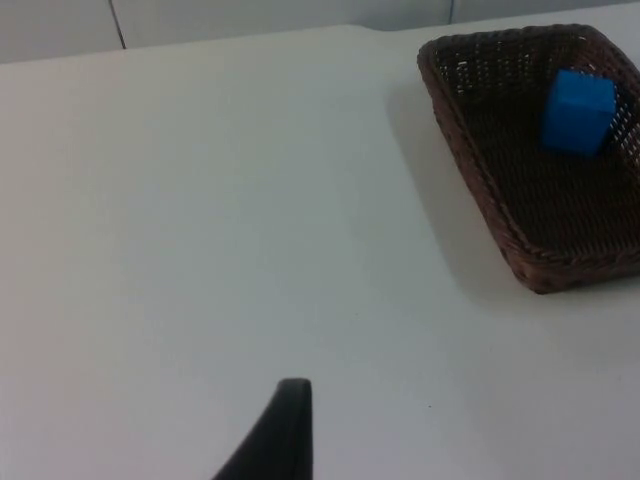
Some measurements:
Measure how far the spot at 244,354 and the blue cube at 579,111 are from each other. (Unit: cm) Roughly is fine.
About 35 centimeters.
Estimate depth: the basket at 470,161. (Unit: cm) Roughly is fine.
About 49 centimeters.
How far is the spot at 578,117 from where the picture was taken? (Unit: cm) Roughly is fine.
About 54 centimeters.
Could you estimate how much farther the spot at 111,16 is from the camera than the spot at 244,354? (Unit: cm) Roughly is fine.
About 23 centimeters.
Identify the one closer to the camera: the blue cube at 579,111 or the spot at 318,431.
The spot at 318,431.
